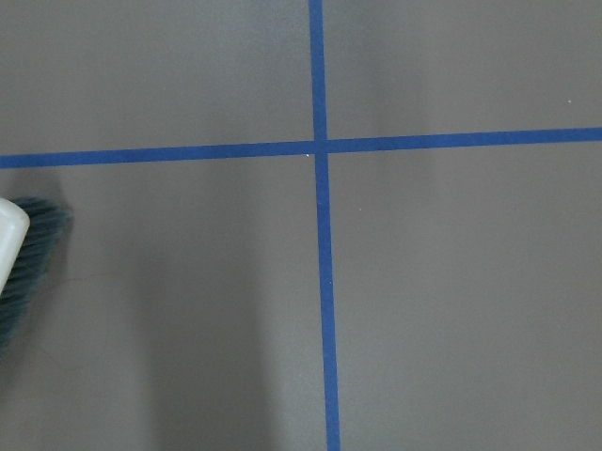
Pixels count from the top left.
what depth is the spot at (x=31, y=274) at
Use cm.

Approx. 31.9cm.

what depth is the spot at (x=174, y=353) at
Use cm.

Approx. 33.2cm.

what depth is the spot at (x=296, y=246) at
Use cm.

Approx. 32.9cm.

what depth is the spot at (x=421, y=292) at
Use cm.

Approx. 32.7cm.

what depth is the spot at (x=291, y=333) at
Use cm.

Approx. 33.0cm.

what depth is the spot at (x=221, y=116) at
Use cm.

Approx. 32.8cm.

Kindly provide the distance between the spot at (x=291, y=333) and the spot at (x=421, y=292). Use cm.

Approx. 10.3cm.

